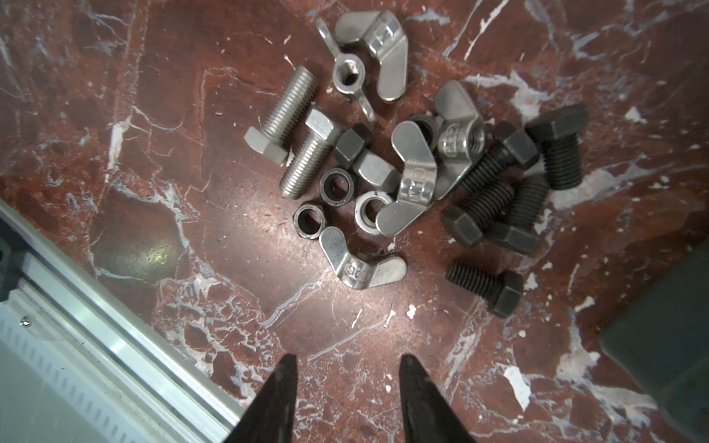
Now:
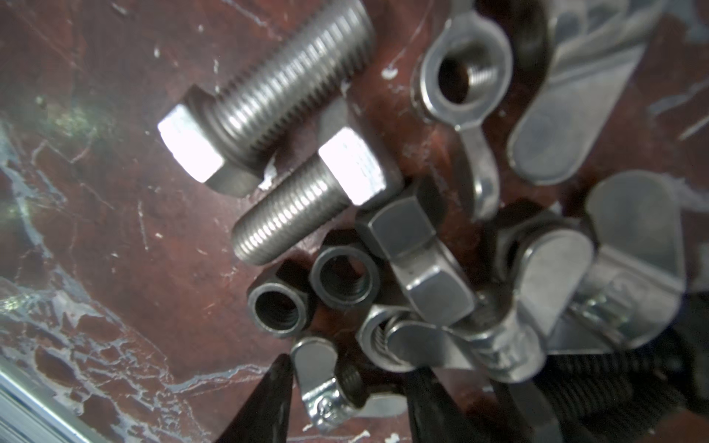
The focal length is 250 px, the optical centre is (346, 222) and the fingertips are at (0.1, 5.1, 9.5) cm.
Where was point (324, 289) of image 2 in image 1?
[329, 198]
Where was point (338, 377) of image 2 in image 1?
[351, 252]
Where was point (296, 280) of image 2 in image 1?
[315, 201]
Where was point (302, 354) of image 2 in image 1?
[324, 235]
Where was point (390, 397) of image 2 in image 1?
[391, 262]
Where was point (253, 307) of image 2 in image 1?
[297, 223]
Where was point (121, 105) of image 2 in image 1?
[221, 153]
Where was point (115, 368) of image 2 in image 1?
[230, 322]
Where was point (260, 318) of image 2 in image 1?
[302, 229]
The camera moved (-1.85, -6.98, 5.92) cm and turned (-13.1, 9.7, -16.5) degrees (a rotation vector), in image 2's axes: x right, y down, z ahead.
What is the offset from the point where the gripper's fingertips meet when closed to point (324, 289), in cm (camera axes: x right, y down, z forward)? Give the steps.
In image 1: (329, 198)
Lens distortion: small
Without the rotation = (329, 198) rotated by (13.1, -9.7, 16.5) degrees = (301, 127)
Shift in y = 127 - 289 = -162 px
Pixels from centre = 127 - 222 = -95 px
Depth = (focal length * move down - pixels from centre * move ahead) / shift = (250 * (-6.98) - (-95) * 5.92) / (-162) = (-1745 - (-562.4)) / (-162) = -1182.6 / (-162) = 7.3 cm
Right of the camera ≈ -0.6 cm
Down from the camera ≈ 1.8 cm
From the fingertips = (right, down, depth) - fingertips = (-0.6, 1.8, 7.3) - (0.1, 5.1, 9.5) = (-0.7, -3.3, -2.2) cm
Would the fingertips close on that exact spot? no
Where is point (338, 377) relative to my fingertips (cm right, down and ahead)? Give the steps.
In image 1: (351, 252)
Lens distortion: small
Without the rotation = (351, 252) rotated by (13.1, -9.7, 16.5) degrees = (308, 189)
Shift in y = 189 - 377 = -188 px
Pixels from centre = 189 - 222 = -33 px
Depth = (focal length * move down - pixels from centre * move ahead) / shift = (250 * (-6.98) - (-33) * 5.92) / (-188) = (-1745 - (-195.36)) / (-188) = -1549.64 / (-188) = 8.2 cm
Right of the camera ≈ -0.3 cm
Down from the camera ≈ 4.8 cm
From the fingertips = (right, down, depth) - fingertips = (-0.3, 4.8, 8.2) - (0.1, 5.1, 9.5) = (-0.4, -0.3, -1.3) cm
Would the fingertips close on that exact spot? yes
